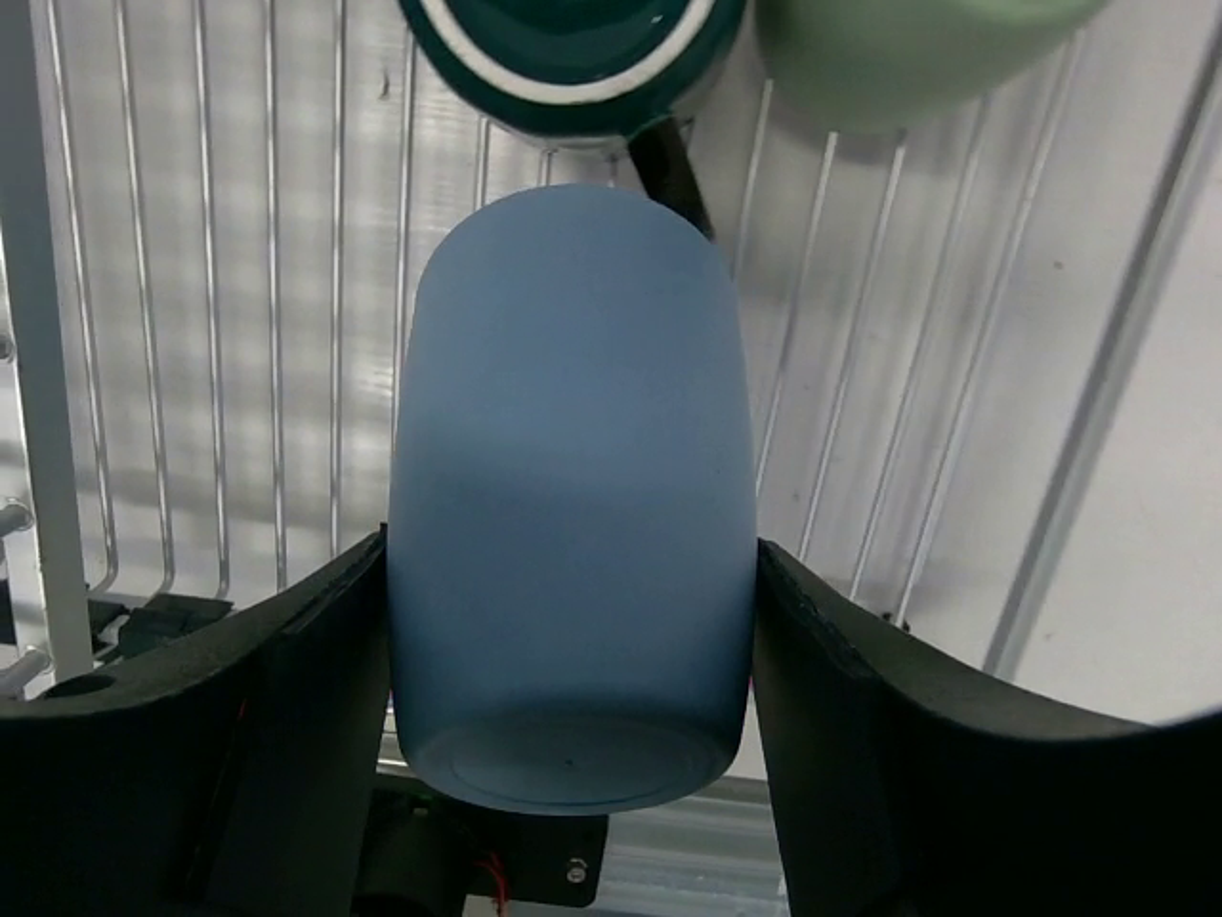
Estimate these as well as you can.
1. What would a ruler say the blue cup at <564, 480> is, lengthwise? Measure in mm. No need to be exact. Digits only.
115
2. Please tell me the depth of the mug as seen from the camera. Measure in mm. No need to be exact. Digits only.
164
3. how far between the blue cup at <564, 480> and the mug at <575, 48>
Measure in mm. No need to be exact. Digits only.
107
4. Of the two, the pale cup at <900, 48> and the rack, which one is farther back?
rack
